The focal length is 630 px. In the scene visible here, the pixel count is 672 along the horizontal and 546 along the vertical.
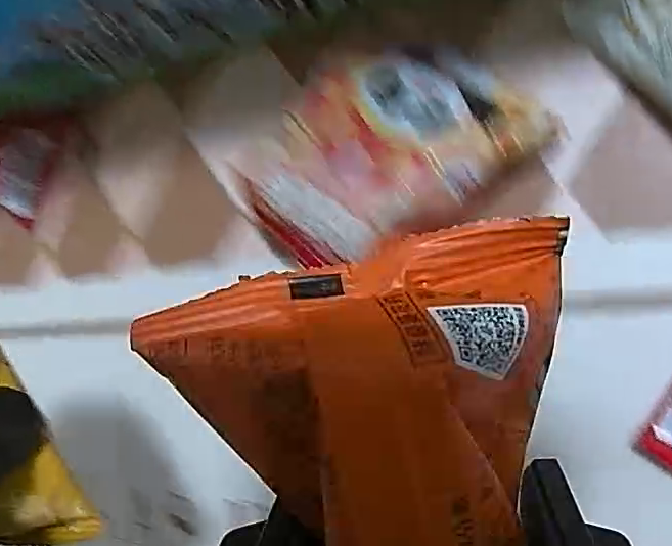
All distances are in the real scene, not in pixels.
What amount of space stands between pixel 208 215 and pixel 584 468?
17.1 centimetres

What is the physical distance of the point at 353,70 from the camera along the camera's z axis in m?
0.23

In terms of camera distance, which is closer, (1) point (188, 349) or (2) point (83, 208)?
(1) point (188, 349)

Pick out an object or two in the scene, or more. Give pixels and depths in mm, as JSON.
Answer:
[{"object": "orange bag", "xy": [388, 418], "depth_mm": 83}]

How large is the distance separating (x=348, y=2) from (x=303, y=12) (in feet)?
0.06

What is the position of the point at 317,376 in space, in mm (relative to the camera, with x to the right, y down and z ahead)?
(-3, 13, 82)

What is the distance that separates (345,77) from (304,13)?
0.03 meters

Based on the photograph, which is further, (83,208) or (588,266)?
(83,208)

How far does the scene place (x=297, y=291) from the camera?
85 mm

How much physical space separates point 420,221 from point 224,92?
102mm

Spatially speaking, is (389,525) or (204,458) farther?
(204,458)

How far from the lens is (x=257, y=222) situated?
0.24 m

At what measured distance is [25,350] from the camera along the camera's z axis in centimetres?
29.8

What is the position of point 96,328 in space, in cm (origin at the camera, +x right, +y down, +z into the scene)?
(-11.0, 2.4, 27.6)

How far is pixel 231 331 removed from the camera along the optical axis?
0.08m

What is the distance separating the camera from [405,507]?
85 millimetres

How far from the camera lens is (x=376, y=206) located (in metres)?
0.22

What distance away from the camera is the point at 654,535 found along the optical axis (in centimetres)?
17.8
